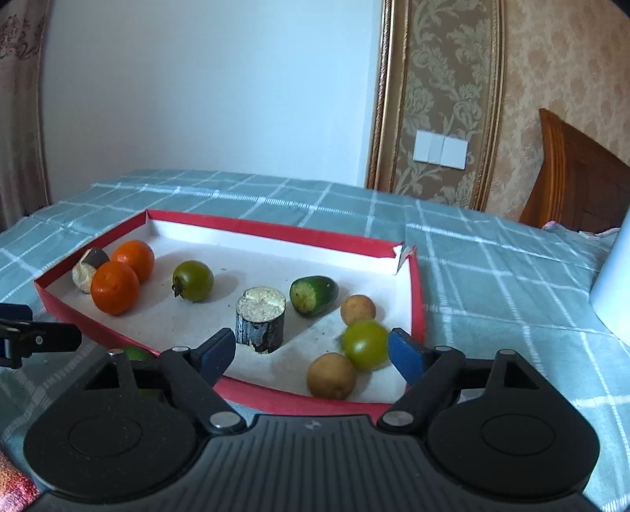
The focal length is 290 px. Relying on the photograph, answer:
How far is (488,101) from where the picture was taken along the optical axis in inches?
26.52

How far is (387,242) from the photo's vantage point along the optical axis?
11.31 inches

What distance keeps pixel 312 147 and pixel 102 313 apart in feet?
2.482

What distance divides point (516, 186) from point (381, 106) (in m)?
0.595

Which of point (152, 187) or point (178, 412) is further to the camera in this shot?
point (152, 187)

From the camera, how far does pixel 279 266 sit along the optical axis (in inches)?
11.49

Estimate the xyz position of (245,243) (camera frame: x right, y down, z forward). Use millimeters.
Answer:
(-72, -20, 314)

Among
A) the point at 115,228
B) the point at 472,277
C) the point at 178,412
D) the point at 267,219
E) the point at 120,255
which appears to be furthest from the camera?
the point at 267,219

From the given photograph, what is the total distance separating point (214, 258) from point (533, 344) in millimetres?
331

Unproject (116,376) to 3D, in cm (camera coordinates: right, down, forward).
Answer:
(-6.4, 3.7, 7.5)

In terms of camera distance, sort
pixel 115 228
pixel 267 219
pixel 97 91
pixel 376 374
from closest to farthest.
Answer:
pixel 376 374 < pixel 115 228 < pixel 267 219 < pixel 97 91

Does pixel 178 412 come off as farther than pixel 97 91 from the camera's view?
No

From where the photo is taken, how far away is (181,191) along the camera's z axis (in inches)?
20.04

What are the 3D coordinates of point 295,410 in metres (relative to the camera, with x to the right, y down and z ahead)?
(-0.009, 0.077, 0.139)

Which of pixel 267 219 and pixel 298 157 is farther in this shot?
pixel 298 157

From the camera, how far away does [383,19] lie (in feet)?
1.857

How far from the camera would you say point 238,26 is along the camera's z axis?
63.8cm

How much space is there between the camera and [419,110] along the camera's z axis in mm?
696

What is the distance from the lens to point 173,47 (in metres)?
0.652

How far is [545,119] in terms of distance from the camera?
69.0cm

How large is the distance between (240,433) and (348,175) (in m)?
0.881

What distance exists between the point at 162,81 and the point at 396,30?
70.3cm

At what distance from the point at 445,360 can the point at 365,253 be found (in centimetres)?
21.4
